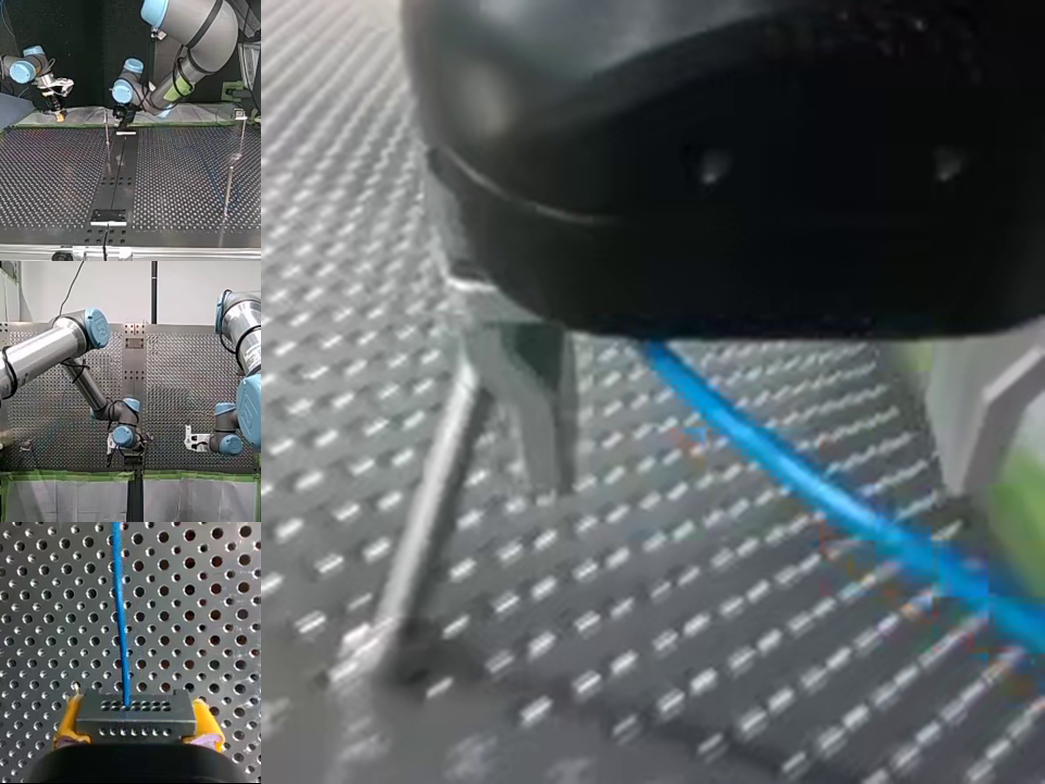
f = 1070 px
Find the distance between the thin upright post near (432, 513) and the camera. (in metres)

0.21 m

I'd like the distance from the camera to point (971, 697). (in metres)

0.28 m

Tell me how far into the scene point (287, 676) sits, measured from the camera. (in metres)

0.21 m

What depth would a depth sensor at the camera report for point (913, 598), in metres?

0.31 m

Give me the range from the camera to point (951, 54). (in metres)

0.08 m

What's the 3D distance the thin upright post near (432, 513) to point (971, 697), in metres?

0.16 m

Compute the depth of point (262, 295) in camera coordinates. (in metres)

0.34 m

